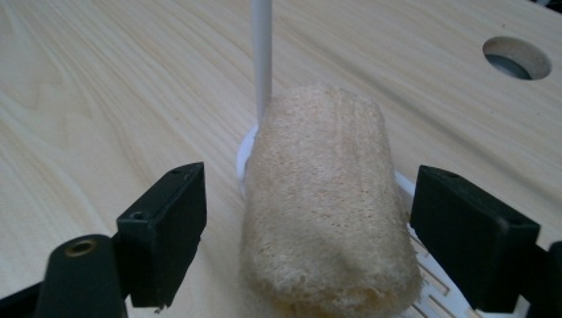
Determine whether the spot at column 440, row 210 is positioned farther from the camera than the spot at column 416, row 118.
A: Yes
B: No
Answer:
B
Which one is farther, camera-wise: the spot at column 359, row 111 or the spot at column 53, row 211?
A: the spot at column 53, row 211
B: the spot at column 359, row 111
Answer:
A
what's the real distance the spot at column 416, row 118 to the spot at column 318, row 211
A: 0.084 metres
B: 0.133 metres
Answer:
B
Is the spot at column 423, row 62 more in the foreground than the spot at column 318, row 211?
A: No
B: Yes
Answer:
A
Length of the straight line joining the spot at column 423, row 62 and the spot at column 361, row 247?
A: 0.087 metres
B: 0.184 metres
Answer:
B
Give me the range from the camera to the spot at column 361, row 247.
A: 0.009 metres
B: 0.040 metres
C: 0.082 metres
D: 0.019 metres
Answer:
C
